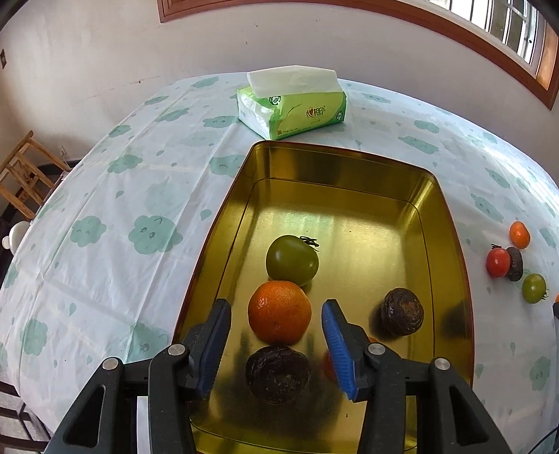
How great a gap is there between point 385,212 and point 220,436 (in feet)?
0.783

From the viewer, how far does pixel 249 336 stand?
14.9cm

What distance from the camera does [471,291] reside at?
6.41 inches

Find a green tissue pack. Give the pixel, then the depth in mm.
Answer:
(293, 105), 264 mm

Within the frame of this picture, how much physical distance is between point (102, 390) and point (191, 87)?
1.928 ft

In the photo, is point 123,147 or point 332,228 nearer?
point 332,228

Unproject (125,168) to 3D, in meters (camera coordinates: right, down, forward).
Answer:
(-0.218, -0.089, 0.274)

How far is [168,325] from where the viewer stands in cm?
15.2

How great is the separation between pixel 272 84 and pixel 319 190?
150 millimetres

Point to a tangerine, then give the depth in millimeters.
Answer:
(280, 311), 128 millimeters

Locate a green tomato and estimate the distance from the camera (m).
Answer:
(292,260), 0.152 m

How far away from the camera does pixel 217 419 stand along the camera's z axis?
0.111 meters

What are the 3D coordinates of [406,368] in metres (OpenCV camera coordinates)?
(0.047, 0.051, 0.065)

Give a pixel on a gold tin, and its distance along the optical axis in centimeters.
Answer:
(448, 230), 15.1 centimeters

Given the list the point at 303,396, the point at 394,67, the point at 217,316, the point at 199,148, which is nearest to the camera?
the point at 217,316

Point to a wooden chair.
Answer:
(21, 173)

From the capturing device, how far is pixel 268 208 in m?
0.219

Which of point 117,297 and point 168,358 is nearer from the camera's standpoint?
point 168,358

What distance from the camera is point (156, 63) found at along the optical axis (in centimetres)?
68.2

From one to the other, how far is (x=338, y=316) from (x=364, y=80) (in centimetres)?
79.1

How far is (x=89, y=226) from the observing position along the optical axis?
0.696ft

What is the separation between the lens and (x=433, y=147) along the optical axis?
1.005 ft
